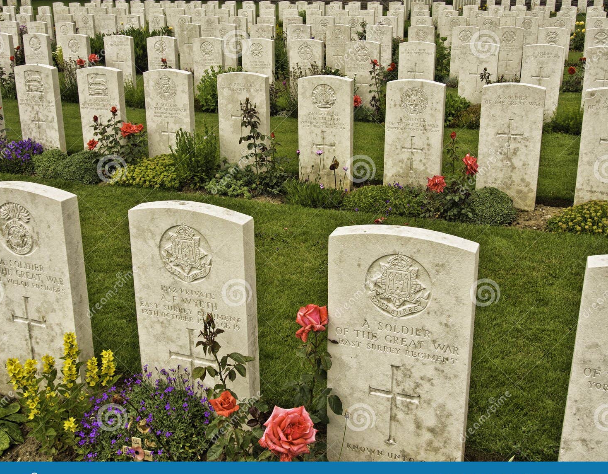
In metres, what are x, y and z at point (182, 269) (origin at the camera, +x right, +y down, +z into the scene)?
(-0.81, 0.22, 4.47)

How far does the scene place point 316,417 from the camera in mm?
4100

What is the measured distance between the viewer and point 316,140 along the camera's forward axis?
9.12 metres

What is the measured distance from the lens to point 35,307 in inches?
196

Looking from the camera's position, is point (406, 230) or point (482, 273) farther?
point (482, 273)

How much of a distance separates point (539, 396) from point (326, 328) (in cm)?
185

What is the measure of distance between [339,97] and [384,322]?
17.1 feet

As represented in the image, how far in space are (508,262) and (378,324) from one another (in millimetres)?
3160

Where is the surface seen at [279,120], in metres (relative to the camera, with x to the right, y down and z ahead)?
(-0.46, -2.20, 12.74)

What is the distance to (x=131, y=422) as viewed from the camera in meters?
4.44

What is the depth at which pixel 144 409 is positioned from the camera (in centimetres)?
450

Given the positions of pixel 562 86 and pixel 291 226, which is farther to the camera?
pixel 562 86

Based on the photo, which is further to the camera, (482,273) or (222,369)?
(482,273)

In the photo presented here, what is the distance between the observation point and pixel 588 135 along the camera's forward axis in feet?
26.1

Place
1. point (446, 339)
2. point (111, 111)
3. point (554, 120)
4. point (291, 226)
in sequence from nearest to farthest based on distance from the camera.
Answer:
point (446, 339)
point (291, 226)
point (111, 111)
point (554, 120)

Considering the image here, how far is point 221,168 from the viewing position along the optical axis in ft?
31.4

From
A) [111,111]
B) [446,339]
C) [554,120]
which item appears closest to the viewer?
[446,339]

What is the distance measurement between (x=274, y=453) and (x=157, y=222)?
169 centimetres

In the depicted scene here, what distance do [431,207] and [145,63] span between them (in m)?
11.5

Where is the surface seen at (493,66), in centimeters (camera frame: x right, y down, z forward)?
(368, -332, 1307)

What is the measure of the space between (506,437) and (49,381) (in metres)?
3.13

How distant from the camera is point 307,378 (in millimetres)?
4171

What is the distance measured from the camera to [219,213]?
169 inches
